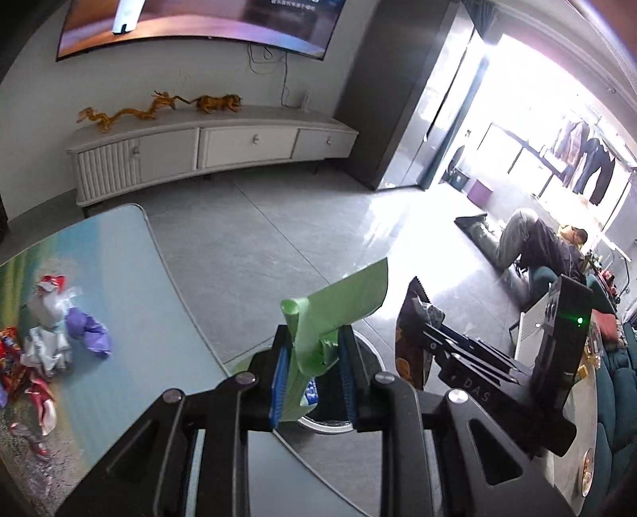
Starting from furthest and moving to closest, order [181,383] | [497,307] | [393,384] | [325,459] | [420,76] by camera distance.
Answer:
[497,307] > [420,76] > [325,459] > [181,383] > [393,384]

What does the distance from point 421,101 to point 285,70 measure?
35.99 inches

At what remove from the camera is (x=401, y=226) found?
61.97 inches

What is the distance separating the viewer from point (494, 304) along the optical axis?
1.33 meters

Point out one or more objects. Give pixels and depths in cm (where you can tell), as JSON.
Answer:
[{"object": "green wrapper", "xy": [339, 306], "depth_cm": 13.2}, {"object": "table", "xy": [131, 302], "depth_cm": 22.9}, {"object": "trash bin", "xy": [372, 358]}, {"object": "dark snack packet", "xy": [410, 350], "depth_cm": 18.6}]

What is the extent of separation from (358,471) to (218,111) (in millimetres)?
1612

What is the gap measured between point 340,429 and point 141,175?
3.896ft

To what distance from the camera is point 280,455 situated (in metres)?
0.18

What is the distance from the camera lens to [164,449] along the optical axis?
0.04 meters

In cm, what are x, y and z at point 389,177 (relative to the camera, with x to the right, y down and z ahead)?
(58.3, -71.3, 176.5)

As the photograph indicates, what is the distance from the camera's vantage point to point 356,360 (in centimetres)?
9.0

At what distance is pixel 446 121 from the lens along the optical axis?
1.68 metres

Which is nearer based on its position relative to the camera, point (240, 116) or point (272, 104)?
point (240, 116)

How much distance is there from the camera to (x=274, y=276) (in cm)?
93.6

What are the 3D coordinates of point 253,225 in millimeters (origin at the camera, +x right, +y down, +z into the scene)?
(-287, -196, 1099)

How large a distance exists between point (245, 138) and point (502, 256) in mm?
2121

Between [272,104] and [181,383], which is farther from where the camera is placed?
[272,104]

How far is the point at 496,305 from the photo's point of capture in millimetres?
1331
